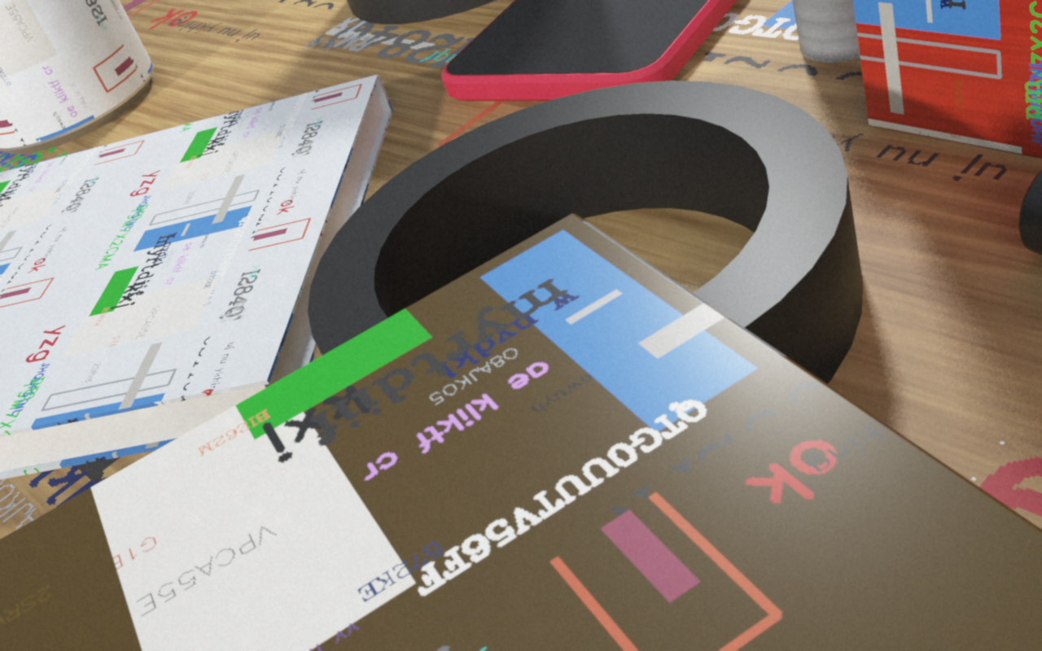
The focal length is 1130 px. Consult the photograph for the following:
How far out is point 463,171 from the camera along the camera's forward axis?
0.241m

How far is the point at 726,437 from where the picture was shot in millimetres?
107

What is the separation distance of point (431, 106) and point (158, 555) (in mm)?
228

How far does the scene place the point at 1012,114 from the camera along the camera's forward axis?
0.221 meters

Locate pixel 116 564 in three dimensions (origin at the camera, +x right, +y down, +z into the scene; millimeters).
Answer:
(-42, 25, 118)

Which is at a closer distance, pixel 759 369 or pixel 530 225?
pixel 759 369

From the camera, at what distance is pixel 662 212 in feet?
0.815

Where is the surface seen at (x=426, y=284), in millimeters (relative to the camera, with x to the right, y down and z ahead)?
(-20, -9, 240)

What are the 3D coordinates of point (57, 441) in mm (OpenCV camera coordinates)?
(-97, 24, 237)

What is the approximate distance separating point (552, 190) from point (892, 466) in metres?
0.161

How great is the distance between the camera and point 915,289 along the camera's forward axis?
20.4 cm

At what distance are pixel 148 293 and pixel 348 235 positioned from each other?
0.201 feet

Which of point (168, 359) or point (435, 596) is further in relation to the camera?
point (168, 359)

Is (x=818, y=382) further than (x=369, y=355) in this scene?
No

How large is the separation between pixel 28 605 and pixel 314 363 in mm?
41

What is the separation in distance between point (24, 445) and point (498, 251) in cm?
10.9

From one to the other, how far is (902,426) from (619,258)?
7.0 cm

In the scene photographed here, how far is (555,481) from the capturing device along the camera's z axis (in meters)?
0.109

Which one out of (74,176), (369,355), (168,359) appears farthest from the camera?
(74,176)

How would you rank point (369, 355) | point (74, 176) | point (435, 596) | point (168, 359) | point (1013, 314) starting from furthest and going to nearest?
point (74, 176) → point (168, 359) → point (1013, 314) → point (369, 355) → point (435, 596)

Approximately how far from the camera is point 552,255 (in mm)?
140

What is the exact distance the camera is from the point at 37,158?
391mm

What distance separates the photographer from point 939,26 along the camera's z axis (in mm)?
221
